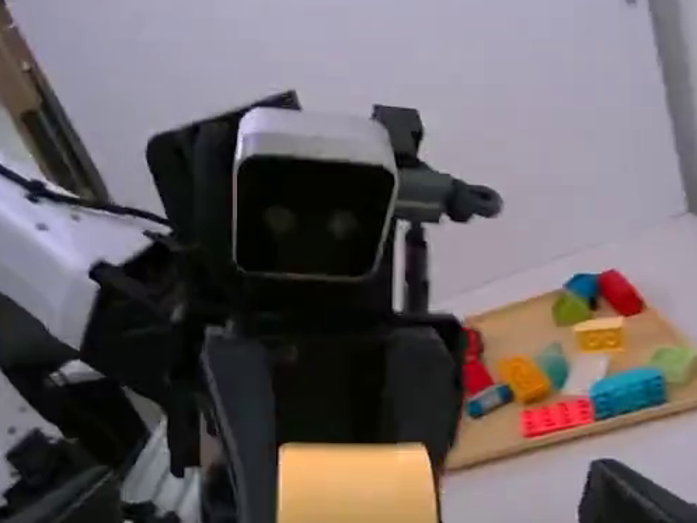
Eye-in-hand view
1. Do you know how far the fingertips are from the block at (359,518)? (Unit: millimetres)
Something like 12 mm.
